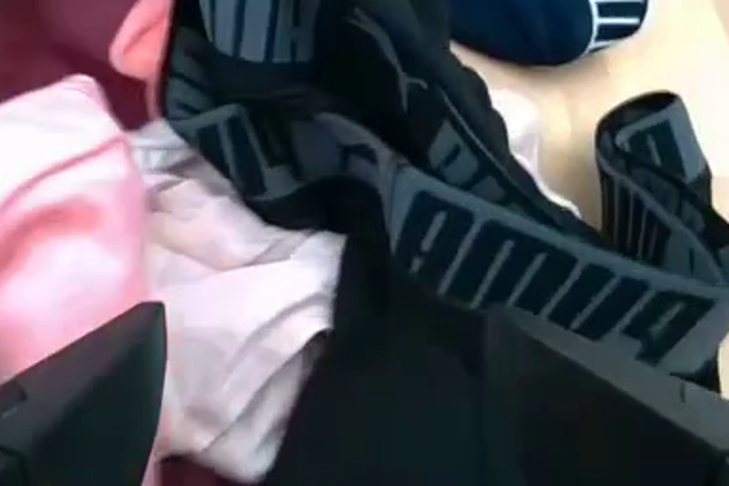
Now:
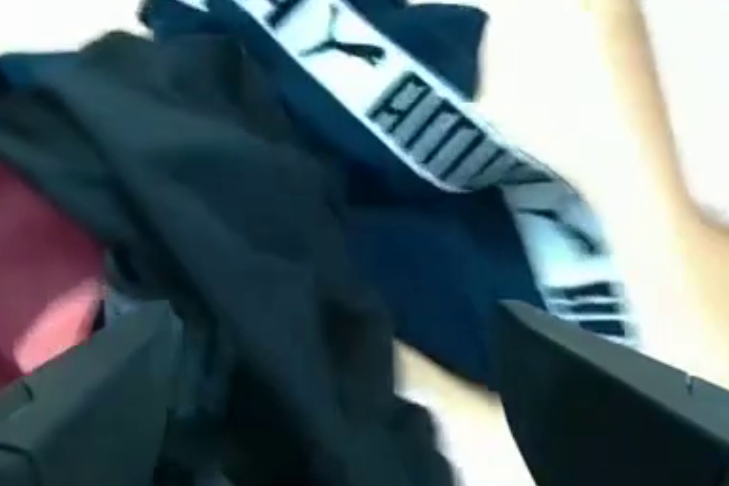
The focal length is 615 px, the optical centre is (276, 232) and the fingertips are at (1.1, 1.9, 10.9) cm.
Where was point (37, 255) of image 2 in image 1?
out of view
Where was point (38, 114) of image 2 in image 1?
out of view
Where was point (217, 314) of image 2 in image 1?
out of view
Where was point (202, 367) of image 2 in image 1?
[291, 20]
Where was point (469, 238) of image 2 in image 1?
out of view
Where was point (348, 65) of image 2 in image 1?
out of view
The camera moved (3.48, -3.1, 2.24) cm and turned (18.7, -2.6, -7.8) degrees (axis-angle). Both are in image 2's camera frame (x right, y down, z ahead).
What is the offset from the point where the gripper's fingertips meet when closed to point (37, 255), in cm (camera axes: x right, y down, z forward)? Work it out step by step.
Same point in image 1: out of view, so can't triangulate
Depth ≈ 18.0 cm
Right of the camera = (x - centre x) · depth / focal length = (37 - 276) · 18.0 / 615 = -7.0 cm
Down from the camera = (y - centre y) · depth / focal length = (255 - 232) · 18.0 / 615 = 0.7 cm
From the fingertips = (right, down, depth) - fingertips = (-7.0, 0.7, 18.0) - (1.1, 1.9, 10.9) = (-8.1, -1.2, 7.1) cm
Between the fingers? no
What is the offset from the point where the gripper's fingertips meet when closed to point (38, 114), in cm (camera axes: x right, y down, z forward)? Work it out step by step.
Same point in image 1: out of view, so can't triangulate
Depth ≈ 17.9 cm
Right of the camera = (x - centre x) · depth / focal length = (38 - 276) · 17.9 / 615 = -6.9 cm
Down from the camera = (y - centre y) · depth / focal length = (114 - 232) · 17.9 / 615 = -3.4 cm
From the fingertips = (right, down, depth) - fingertips = (-6.9, -3.4, 17.9) - (1.1, 1.9, 10.9) = (-8.0, -5.3, 7.0) cm
Between the fingers? no
